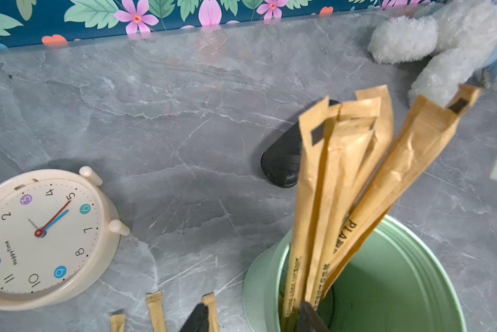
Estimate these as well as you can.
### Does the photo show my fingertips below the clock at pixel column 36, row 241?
Yes.

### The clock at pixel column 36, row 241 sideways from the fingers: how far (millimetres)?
It comes to 212 mm left.

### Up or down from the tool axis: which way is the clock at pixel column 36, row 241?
It's down.

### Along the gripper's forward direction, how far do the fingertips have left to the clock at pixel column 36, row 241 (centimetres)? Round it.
11 cm along the approach axis.

